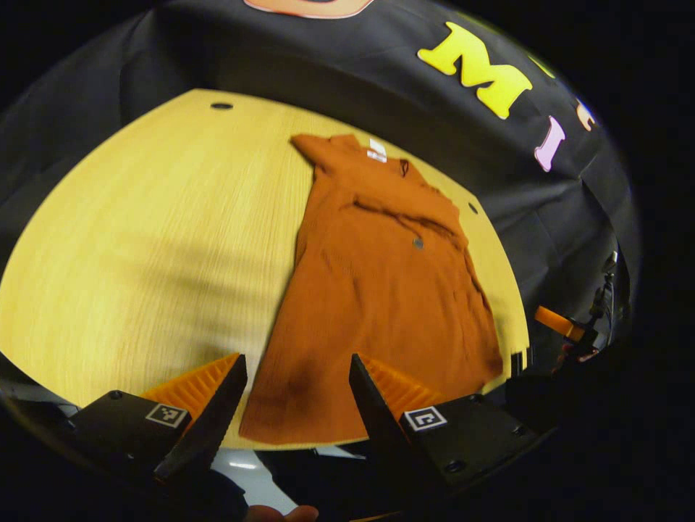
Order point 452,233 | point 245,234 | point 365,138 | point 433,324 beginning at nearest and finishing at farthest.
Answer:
point 245,234, point 433,324, point 452,233, point 365,138

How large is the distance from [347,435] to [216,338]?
6.45 inches

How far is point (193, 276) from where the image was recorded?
181 mm

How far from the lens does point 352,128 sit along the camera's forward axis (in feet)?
1.805

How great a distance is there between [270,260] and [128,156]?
291 mm

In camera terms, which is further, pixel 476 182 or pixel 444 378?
pixel 476 182

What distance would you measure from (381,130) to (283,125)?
11.84 inches

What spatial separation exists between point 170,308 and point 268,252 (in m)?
0.121

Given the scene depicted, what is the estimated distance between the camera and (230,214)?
0.771 feet

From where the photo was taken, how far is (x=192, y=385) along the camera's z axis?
80 mm

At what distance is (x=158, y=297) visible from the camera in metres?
0.152

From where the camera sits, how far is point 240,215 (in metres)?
0.242

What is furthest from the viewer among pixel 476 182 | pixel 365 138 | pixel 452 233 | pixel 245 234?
pixel 476 182

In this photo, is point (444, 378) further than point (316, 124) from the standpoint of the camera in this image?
No

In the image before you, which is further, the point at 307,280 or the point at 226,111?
the point at 226,111

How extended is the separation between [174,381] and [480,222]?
845 millimetres

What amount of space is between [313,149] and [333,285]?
0.278 meters

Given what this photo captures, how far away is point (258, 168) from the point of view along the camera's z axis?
29.7 cm

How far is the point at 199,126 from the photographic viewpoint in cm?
28.6

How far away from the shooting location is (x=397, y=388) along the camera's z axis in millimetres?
102

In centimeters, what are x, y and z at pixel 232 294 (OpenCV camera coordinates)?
(-10.6, 3.6, 19.3)

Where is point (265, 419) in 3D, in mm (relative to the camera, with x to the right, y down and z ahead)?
(-62, 154, 144)

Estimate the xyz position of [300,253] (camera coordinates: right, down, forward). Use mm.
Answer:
(-51, -10, 251)
